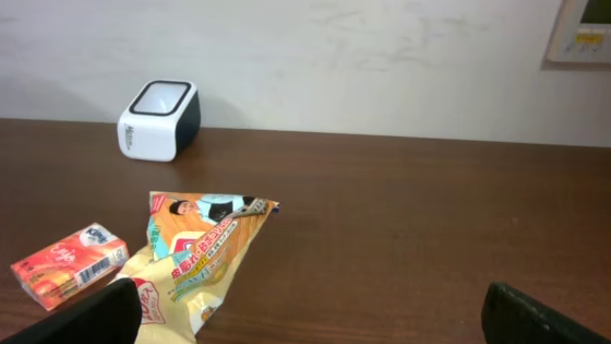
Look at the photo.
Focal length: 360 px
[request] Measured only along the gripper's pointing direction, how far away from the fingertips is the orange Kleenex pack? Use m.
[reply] 0.178
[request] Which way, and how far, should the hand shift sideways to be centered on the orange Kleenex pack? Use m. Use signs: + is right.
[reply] -0.207
